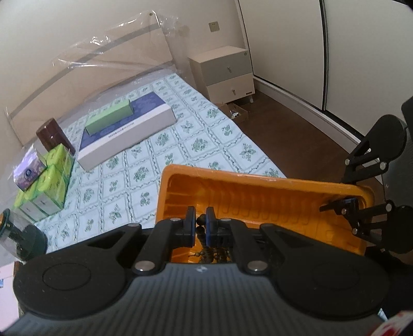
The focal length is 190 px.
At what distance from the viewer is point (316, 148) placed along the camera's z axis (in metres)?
1.033

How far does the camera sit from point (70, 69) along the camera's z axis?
1.066 metres

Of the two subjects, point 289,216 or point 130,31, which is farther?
point 130,31

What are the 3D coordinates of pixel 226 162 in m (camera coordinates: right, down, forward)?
(0.058, -0.004, 0.430)

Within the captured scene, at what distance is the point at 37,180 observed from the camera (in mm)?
462

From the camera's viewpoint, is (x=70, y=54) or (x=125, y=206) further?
(x=70, y=54)

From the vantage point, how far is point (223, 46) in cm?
144.4

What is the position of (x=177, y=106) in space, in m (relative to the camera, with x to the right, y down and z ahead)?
(-0.091, -0.222, 0.706)

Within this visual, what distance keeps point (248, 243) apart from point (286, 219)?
18.1cm

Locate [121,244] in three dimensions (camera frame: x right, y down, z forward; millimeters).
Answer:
(-34, 34, 71)

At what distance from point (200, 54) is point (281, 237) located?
5.154ft

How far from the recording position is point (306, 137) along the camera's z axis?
1.118 m

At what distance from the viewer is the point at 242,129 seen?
4.298ft

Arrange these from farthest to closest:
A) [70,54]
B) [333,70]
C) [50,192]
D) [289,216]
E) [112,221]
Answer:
1. [70,54]
2. [333,70]
3. [50,192]
4. [112,221]
5. [289,216]

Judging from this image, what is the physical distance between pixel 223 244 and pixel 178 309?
2.30 inches

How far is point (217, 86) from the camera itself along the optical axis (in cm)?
133.2

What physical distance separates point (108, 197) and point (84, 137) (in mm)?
325

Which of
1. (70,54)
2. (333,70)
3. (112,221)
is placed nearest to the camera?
(112,221)

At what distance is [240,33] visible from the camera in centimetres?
140.8

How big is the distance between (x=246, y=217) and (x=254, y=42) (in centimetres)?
159.3

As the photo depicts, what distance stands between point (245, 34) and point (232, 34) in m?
0.114

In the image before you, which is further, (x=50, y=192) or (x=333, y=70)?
(x=333, y=70)

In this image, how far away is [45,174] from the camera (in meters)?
0.469
